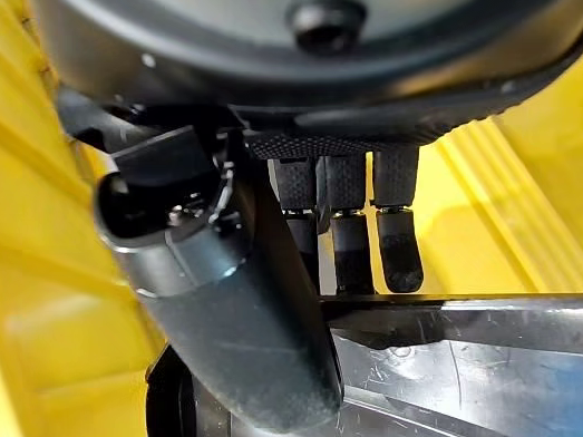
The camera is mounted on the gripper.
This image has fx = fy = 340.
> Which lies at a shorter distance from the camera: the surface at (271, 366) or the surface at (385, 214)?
surface at (271, 366)
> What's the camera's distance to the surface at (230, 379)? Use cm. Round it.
7
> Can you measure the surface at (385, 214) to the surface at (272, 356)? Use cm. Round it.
10
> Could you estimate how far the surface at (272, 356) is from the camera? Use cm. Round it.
7
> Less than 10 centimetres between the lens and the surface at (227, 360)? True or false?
True
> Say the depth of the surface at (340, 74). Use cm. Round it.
5
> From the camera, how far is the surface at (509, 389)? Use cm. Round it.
8
